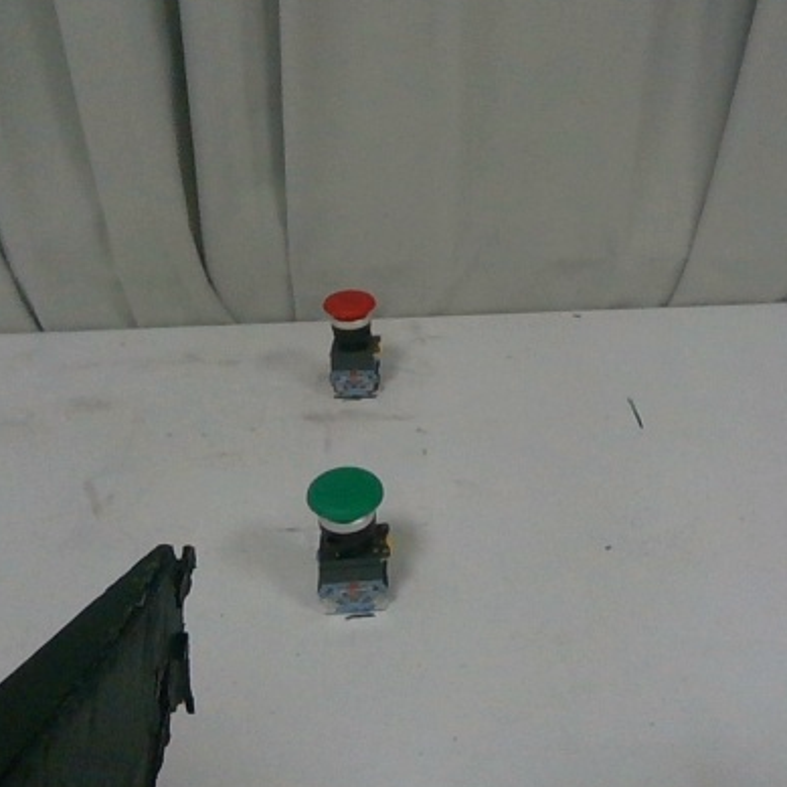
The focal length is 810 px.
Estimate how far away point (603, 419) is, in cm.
57.8
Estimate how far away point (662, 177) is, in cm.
64.1
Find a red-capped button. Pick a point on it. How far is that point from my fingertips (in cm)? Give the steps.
Where the fingertips would meet: at (479, 549), depth: about 10.0 cm
Red-capped button: at (344, 306), depth: about 57.3 cm
Ahead = object depth - fingertip depth = 57.3 - 10.0 = 47.3 cm
Right of the fingertips: about -5.8 cm
Down from the fingertips: about -6.6 cm
Straight-line distance = sqrt(ahead^2 + right^2 + down^2) = sqrt(47.3^2 + (-5.8)^2 + (-6.6)^2) = 48.1 cm
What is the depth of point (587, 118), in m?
0.606
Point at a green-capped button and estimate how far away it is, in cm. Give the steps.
Position in the image: (344, 494)
Opposite edges: (308, 494), (383, 494)
Span in pixels = 383 - 308 = 75 px
True span: about 3.7 cm
Depth = focal length * true span / span in pixels = 810 * 3.7 / 75 = 40.0 cm
